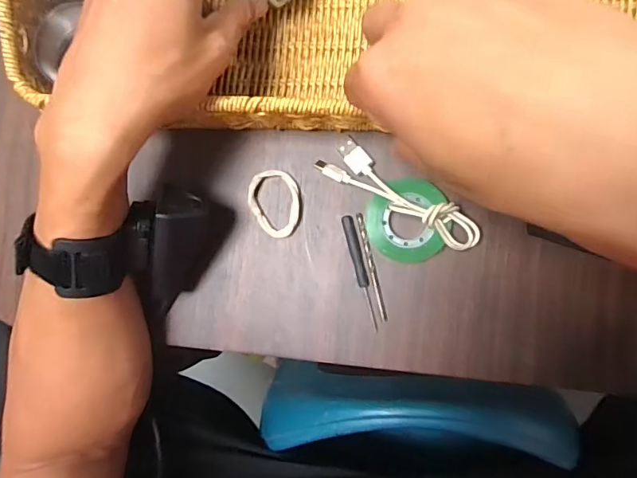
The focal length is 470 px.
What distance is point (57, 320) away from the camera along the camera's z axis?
26.3 centimetres

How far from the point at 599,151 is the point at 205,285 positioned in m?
0.26

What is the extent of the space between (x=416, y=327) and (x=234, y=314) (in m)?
0.12

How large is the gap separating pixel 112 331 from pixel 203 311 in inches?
2.48

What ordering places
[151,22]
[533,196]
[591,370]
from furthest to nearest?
[591,370] → [151,22] → [533,196]

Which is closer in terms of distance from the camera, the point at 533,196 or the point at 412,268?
the point at 533,196

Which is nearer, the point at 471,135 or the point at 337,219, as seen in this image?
the point at 471,135

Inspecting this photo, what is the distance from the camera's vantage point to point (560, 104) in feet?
0.43

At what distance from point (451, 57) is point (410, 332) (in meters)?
0.20

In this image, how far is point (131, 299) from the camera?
29.5 centimetres

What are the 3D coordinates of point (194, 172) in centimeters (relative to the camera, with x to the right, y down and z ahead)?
(-8.7, -4.7, 33.2)

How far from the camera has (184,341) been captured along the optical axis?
0.33 metres

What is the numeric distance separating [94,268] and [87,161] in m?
0.06

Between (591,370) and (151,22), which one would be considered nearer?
(151,22)

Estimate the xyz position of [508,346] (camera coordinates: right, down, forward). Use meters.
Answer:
(0.124, 0.070, 0.305)

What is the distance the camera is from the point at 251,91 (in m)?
0.32

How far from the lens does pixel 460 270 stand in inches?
12.02

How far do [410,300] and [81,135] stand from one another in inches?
8.42

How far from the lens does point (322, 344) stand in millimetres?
319

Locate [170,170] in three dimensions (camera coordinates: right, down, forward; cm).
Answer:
(-10.4, -4.8, 33.2)

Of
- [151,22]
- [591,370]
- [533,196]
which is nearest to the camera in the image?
[533,196]

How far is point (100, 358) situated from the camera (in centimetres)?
28.0

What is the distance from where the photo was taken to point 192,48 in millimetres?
237
